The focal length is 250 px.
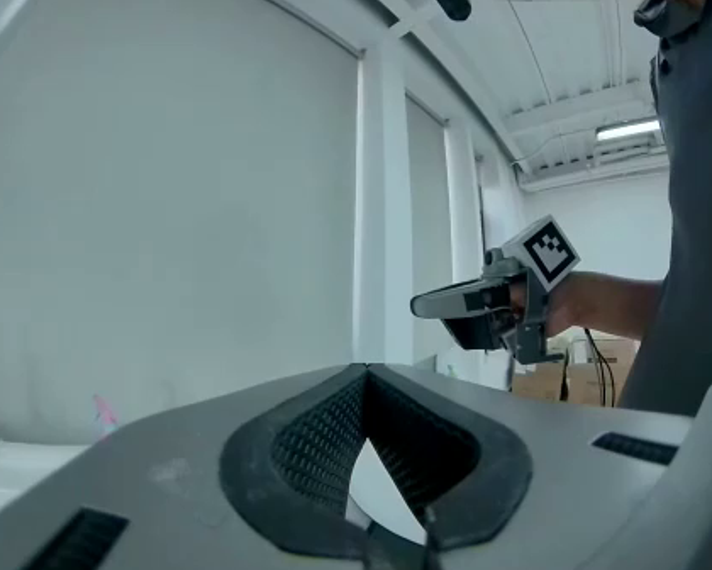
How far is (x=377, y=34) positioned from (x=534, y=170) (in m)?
3.577

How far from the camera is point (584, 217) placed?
2864mm

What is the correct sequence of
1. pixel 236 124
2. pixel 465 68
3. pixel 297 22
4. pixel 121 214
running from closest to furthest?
pixel 121 214, pixel 236 124, pixel 297 22, pixel 465 68

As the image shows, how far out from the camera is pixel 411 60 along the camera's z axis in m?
1.215

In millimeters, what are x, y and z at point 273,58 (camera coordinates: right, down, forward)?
(-359, -942, 797)

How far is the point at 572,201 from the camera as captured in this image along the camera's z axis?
294.7 cm

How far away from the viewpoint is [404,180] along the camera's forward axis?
1157 mm

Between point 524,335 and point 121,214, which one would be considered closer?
point 524,335

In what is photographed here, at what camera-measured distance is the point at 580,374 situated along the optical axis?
1778 millimetres

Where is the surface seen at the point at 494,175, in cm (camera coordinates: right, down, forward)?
(152.3, -115.3, 241.3)

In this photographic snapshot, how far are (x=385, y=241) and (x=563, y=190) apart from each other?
3.731 meters

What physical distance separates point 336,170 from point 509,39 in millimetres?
1706

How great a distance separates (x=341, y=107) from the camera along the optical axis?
1.079 meters

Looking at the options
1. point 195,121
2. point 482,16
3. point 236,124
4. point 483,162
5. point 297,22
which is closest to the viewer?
point 195,121

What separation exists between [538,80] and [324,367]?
2755 mm

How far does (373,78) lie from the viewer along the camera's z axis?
3.540 ft

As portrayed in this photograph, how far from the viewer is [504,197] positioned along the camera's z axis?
7.968 ft

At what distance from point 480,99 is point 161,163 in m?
2.259

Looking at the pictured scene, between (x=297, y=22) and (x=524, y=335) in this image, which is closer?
(x=524, y=335)

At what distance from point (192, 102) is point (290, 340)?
91.4cm

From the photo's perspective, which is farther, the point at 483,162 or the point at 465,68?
the point at 483,162

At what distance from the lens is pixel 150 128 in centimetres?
55.5

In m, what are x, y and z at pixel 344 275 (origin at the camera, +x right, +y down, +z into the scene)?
(-0.049, -0.040, 1.141)
